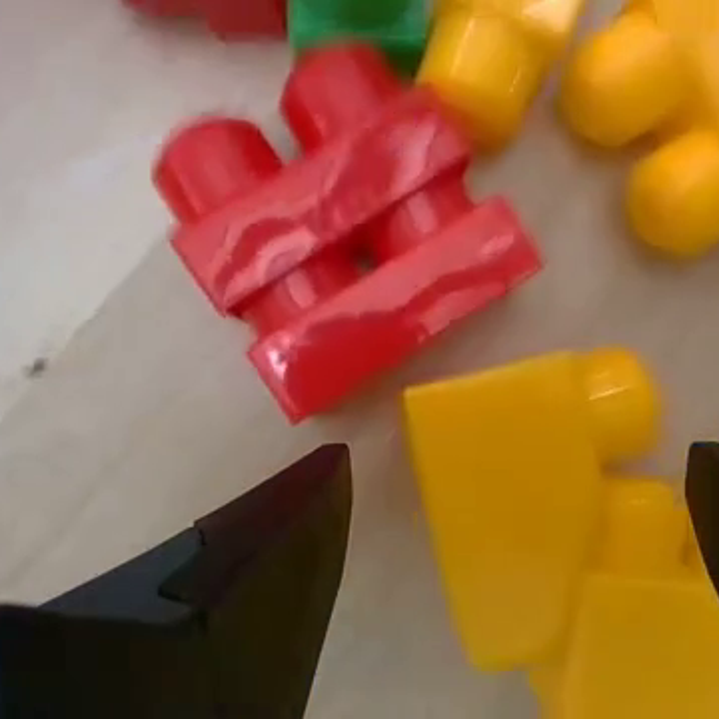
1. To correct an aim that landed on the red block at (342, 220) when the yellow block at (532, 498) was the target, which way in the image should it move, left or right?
right
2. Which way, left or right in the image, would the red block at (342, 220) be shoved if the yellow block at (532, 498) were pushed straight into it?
left
